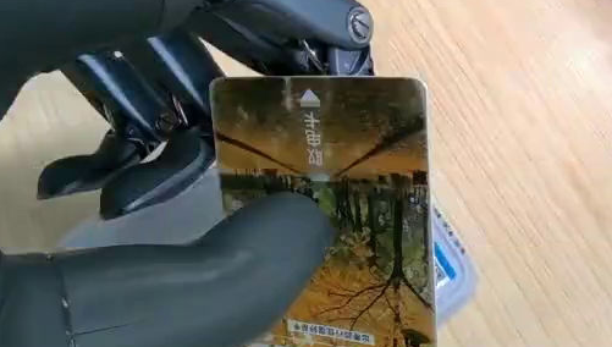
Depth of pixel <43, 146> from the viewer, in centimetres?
roughly 18.4 cm
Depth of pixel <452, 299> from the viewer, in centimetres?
roughly 17.2 cm
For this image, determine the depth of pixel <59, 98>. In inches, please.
roughly 7.5 in
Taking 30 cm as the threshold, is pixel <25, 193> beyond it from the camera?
nope
